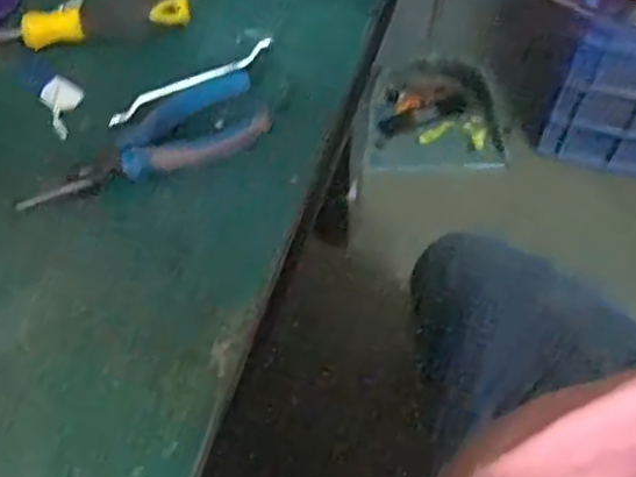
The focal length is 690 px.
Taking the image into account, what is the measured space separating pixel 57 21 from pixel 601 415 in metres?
0.40

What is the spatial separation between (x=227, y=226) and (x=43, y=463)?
0.511 feet

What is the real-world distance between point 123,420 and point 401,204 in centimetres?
120.6

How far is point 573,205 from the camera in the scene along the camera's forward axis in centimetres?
148.7

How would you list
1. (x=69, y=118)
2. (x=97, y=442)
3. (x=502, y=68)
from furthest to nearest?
1. (x=502, y=68)
2. (x=69, y=118)
3. (x=97, y=442)

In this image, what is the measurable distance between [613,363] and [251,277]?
35.9 centimetres

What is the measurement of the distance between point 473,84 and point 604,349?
993mm

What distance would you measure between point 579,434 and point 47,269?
0.954 ft

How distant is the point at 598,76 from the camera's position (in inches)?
49.41

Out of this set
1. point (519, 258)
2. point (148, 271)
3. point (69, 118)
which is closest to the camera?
point (148, 271)

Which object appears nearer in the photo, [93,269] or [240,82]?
[93,269]

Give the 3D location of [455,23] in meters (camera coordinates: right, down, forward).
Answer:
(0.258, -0.407, 1.333)

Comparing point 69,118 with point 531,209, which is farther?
point 531,209

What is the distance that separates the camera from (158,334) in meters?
0.36

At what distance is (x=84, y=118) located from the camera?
0.43 metres

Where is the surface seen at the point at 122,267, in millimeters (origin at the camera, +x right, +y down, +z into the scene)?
(-110, 16, 376)

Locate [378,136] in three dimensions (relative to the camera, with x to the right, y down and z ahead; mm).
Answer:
(124, -212, 1450)

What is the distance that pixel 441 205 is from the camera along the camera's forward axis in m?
1.51

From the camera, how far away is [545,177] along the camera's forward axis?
4.754 ft

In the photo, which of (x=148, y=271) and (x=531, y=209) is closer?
(x=148, y=271)

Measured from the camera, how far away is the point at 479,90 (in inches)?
59.22

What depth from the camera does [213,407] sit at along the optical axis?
33.8 centimetres

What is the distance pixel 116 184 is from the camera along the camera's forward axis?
398 millimetres
